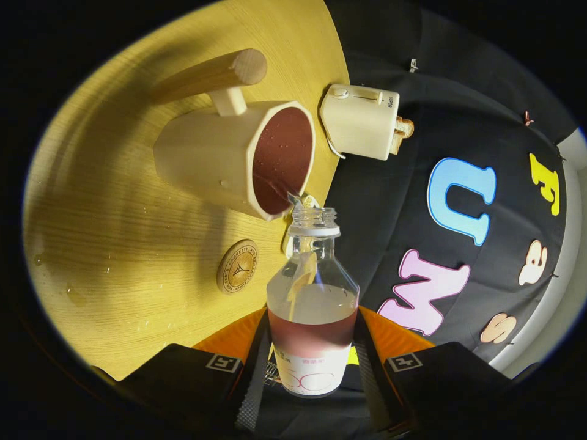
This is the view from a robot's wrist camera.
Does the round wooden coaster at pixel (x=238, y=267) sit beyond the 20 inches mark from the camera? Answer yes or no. No.
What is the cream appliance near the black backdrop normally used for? It is normally used for toasting slices of bread.
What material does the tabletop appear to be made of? Light-coloured wood
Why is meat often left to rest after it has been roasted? Resting allows the juices to redistribute, which helps the meat remain moist when it is carved.
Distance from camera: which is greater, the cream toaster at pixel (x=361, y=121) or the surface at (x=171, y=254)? The cream toaster at pixel (x=361, y=121).
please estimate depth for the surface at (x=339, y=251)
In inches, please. Around 25.3 inches.
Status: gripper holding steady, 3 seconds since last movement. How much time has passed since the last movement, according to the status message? According to the status message, 3 seconds have passed since the last movement.
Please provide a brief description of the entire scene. A gripper holds a clear bottle containing pinkish liquid, with its open mouth near a cream vessel that has a wooden handle. A round coaster and a cream toaster are also on the wooden surface. Colourful letters are displayed against a black backdrop.
